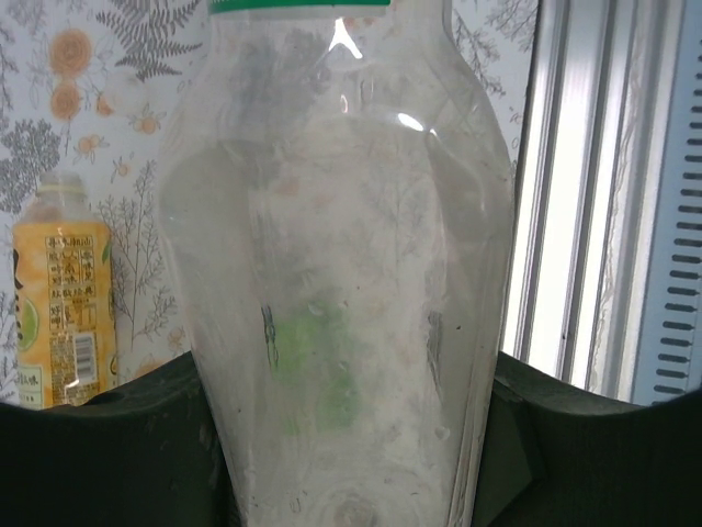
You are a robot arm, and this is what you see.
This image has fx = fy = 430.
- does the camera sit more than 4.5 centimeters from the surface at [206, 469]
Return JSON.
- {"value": true}
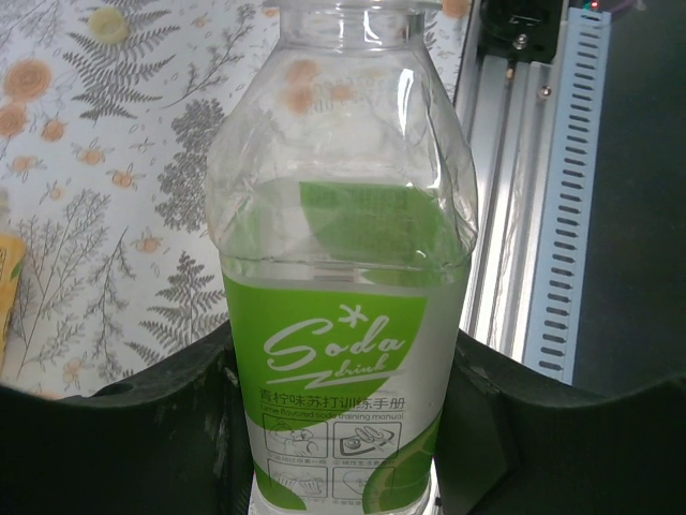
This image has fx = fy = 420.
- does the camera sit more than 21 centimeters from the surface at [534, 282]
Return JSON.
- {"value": true}
